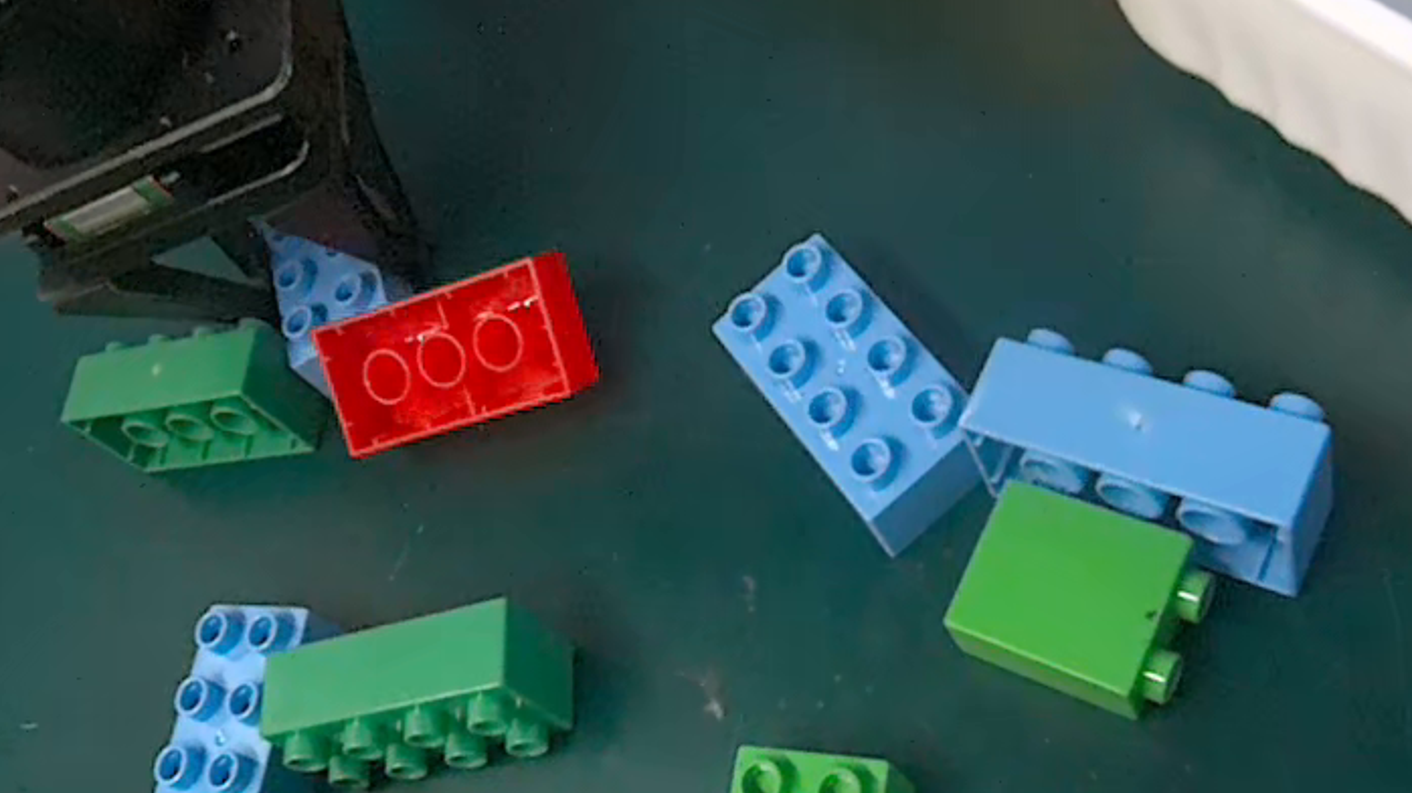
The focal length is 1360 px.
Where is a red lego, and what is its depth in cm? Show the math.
Position in the image: (452, 355)
Edge pixels: (330, 396), (582, 318)
Apparent size = sqrt((582 - 330)^2 + (396 - 318)^2) = 264 px
True size: about 7.0 cm
Depth = focal length * true size / apparent size = 1360 * 7.0 / 264 = 36.1 cm
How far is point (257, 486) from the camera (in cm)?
37.9
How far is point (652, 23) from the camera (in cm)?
38.2
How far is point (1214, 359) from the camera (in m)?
0.28
